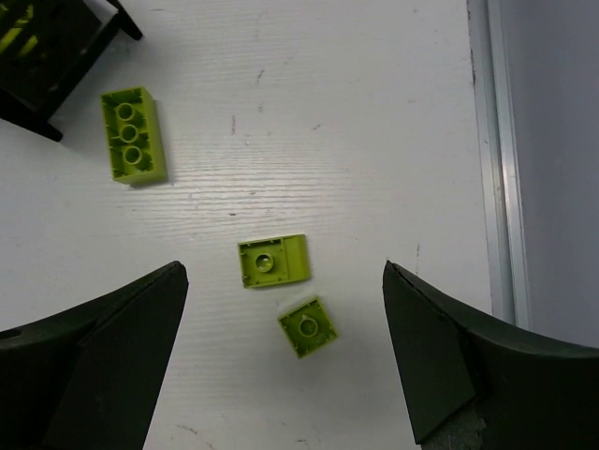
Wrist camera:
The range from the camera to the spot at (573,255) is 260 mm.
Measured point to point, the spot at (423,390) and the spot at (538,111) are 275 mm apart.
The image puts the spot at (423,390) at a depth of 103 mm.
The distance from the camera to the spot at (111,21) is 271 mm.
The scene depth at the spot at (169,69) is 284 mm.
